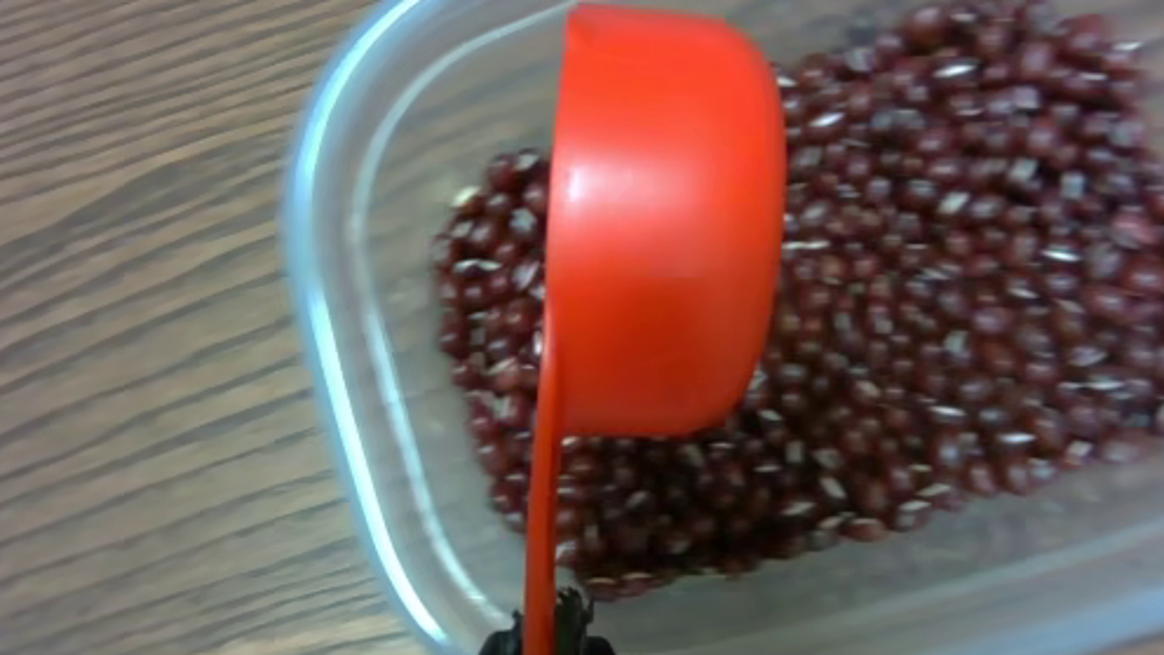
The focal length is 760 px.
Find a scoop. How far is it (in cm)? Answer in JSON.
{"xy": [665, 172], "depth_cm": 9.1}
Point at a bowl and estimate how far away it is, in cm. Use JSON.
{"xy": [860, 630], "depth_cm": 16.9}
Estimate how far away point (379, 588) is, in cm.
17.8
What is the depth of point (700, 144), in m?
0.092
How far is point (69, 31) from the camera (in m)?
0.196
